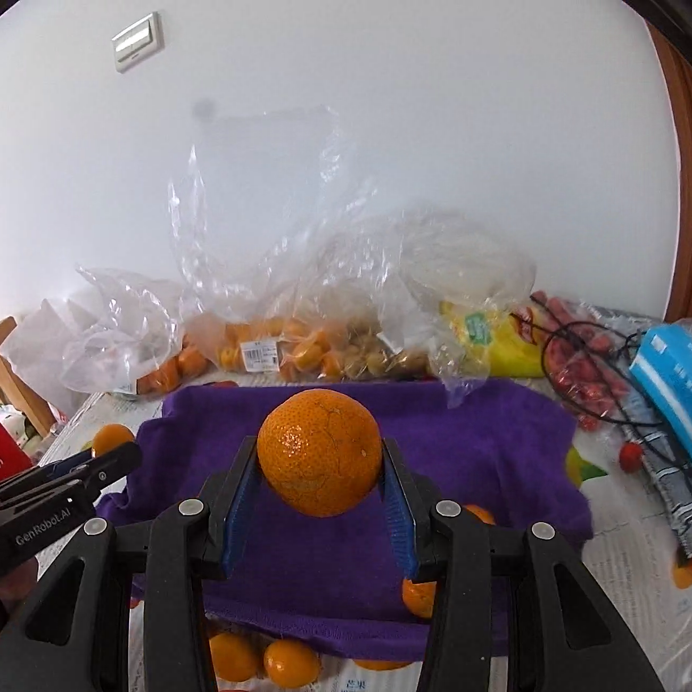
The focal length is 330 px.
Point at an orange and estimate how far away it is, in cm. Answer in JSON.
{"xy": [320, 441], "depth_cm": 9.8}
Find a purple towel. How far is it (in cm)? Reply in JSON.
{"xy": [323, 582], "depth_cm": 18.1}
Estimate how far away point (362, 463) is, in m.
0.10
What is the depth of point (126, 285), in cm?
28.0
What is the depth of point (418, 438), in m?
0.27
